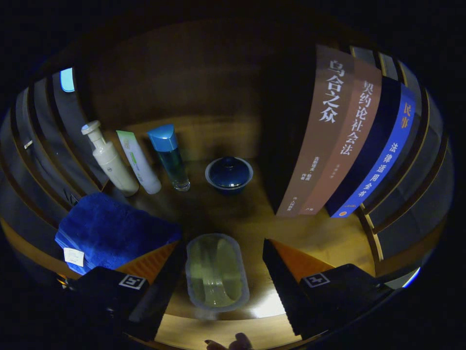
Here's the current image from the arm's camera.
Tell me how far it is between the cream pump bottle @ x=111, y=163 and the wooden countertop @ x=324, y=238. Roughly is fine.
37 cm
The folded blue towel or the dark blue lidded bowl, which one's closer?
the folded blue towel
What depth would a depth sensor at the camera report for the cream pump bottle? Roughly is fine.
22 cm
